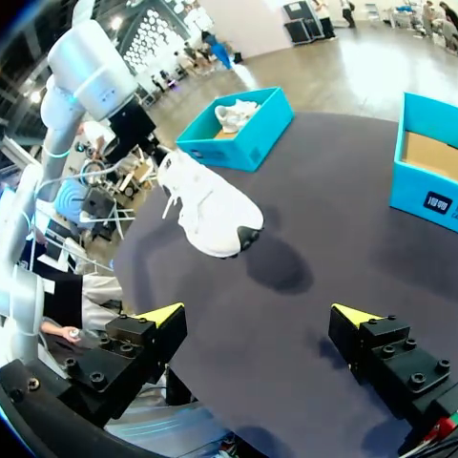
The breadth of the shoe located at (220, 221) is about 3.6 inches.
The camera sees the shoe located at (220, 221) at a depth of 9.6 inches.
